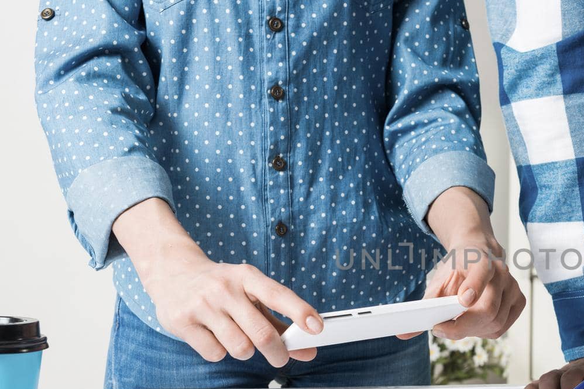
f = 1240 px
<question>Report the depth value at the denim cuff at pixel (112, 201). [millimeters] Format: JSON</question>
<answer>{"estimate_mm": 936}</answer>
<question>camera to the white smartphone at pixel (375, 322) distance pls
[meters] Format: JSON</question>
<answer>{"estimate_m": 0.848}</answer>
